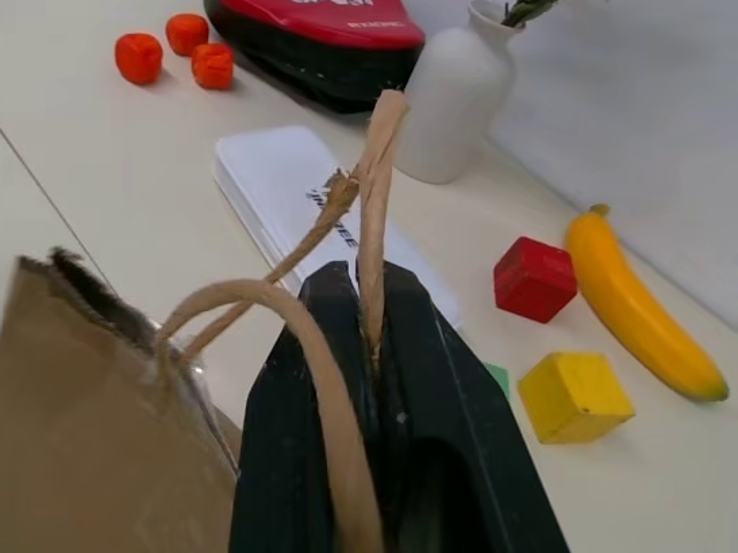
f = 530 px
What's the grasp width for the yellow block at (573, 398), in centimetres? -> roughly 6 centimetres
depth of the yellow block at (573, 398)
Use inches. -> roughly 12 inches
